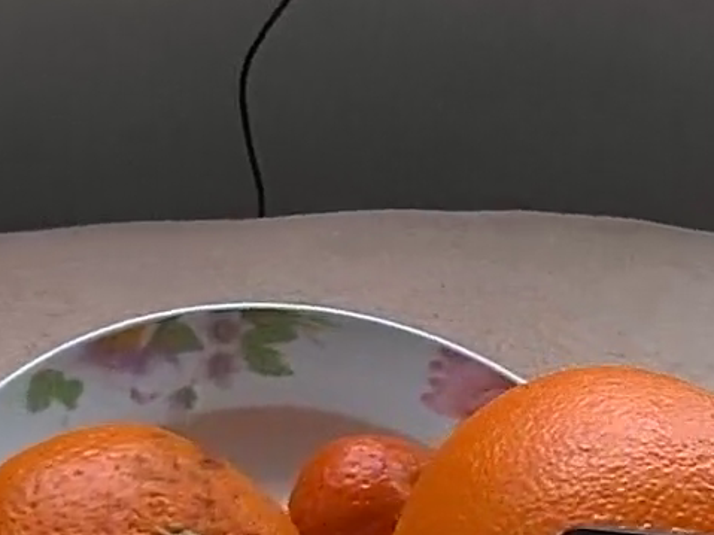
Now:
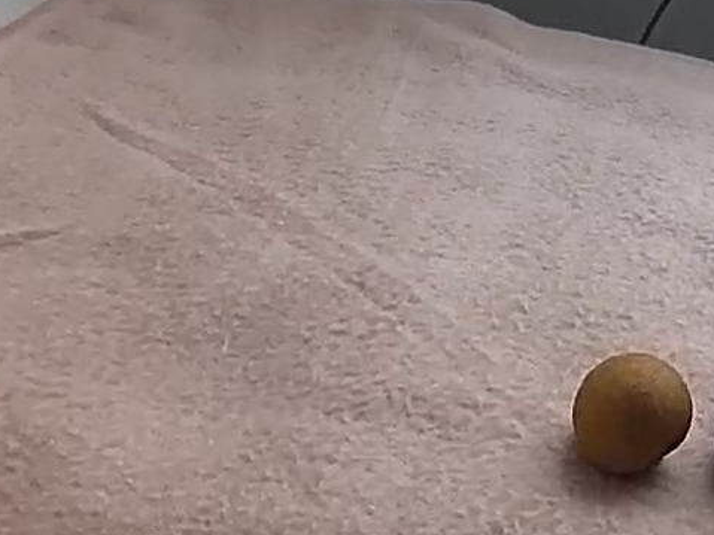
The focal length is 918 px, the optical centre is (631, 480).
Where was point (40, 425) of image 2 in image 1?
out of view
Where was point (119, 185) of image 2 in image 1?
out of view
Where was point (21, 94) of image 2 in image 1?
out of view
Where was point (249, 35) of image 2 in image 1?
out of view
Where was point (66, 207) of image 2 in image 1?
out of view
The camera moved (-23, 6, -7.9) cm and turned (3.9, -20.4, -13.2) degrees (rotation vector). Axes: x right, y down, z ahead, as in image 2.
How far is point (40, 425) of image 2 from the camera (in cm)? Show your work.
In image 1: out of view, so can't triangulate
Estimated depth: about 15.8 cm
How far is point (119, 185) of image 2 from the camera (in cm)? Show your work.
In image 1: out of view, so can't triangulate
Estimated depth: about 21.5 cm
